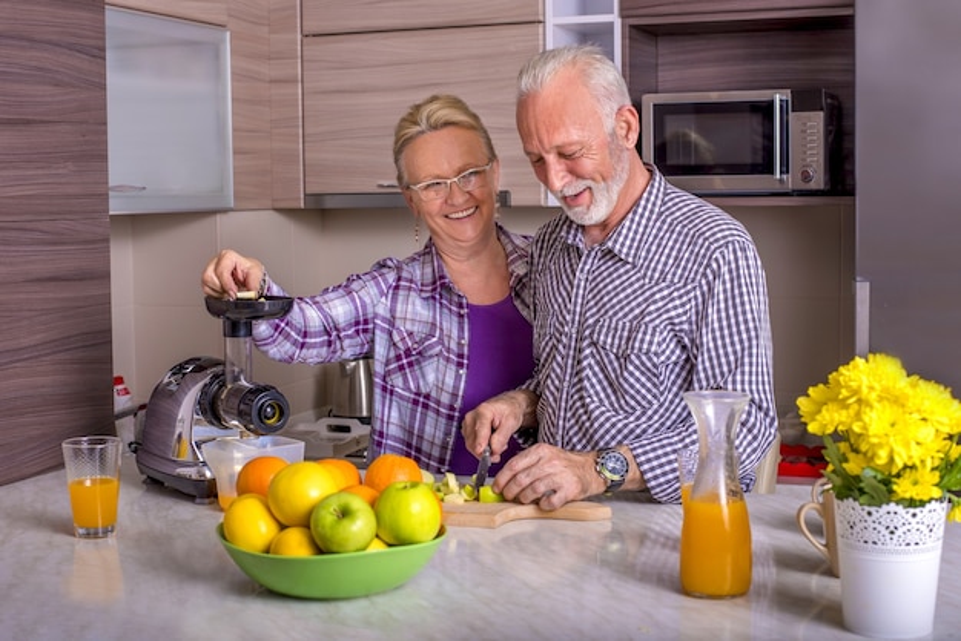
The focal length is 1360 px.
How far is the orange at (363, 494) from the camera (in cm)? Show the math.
Opposite edges: (343, 489), (373, 506)
Actual size: about 4.2 cm
Apparent size = sqrt((373 - 343)^2 + (506 - 489)^2) = 34 px
Distance from the camera = focal length * actual size / apparent size = 1360 * 4.2 / 34 = 168.0 cm
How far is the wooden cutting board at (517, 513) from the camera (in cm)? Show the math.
Opposite edges: (443, 514), (611, 514)
Actual size: about 23.3 cm
Apparent size = 611 - 443 = 168 px
Distance from the camera = focal length * actual size / apparent size = 1360 * 23.3 / 168 = 188.6 cm
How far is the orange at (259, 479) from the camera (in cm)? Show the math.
Opposite edges: (270, 456), (241, 495)
Actual size: about 6.4 cm
Apparent size = sqrt((270 - 241)^2 + (495 - 456)^2) = 49 px
Distance from the camera = focal length * actual size / apparent size = 1360 * 6.4 / 49 = 177.6 cm
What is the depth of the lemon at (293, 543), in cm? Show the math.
Opposite edges: (268, 550), (318, 550)
Actual size: about 5.7 cm
Apparent size = 318 - 268 = 50 px
Distance from the camera = focal length * actual size / apparent size = 1360 * 5.7 / 50 = 155.0 cm
